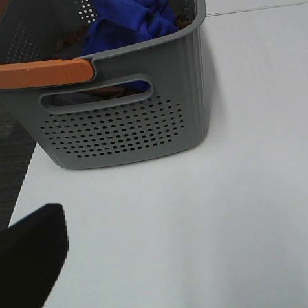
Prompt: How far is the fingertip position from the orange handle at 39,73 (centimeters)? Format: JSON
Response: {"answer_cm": 25.3}

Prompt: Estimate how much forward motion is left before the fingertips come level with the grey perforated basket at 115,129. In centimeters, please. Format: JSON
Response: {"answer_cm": 26.9}

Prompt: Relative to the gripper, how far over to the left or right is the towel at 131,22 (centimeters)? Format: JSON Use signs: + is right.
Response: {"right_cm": -8.7}

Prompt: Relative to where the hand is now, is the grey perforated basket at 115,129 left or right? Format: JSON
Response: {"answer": "left"}

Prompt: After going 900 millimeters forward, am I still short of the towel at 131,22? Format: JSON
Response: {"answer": false}

